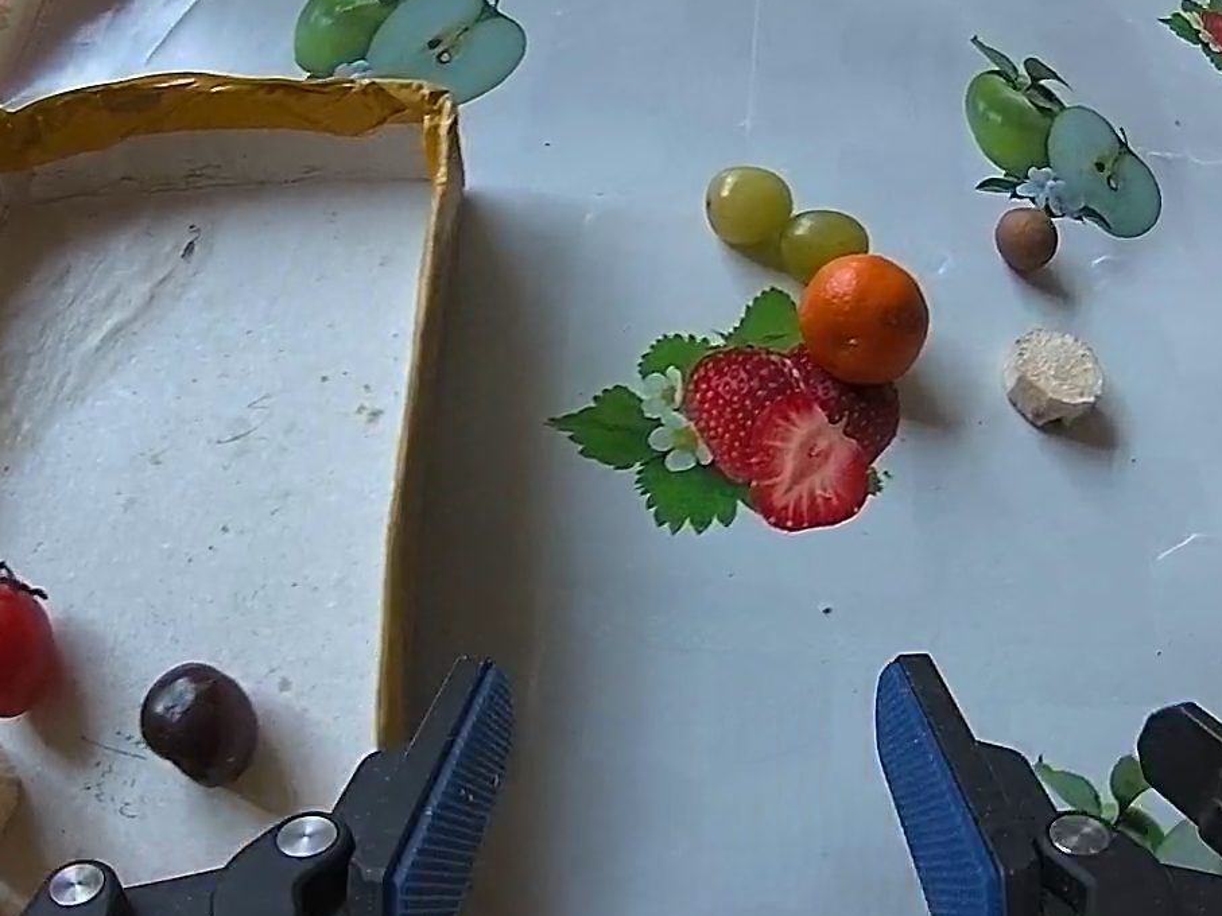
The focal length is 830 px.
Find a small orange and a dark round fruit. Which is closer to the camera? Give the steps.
Small orange: at (864, 318), depth ≈ 21.0 cm
Dark round fruit: at (200, 722), depth ≈ 15.0 cm
Compare the depths: 15.0 < 21.0
Closer: dark round fruit
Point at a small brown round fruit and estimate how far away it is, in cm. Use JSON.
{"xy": [1024, 241], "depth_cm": 25.0}
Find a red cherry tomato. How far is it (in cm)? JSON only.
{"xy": [3, 649], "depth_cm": 14.4}
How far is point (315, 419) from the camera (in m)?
0.20
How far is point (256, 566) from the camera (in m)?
0.19
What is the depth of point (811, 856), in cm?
17.7
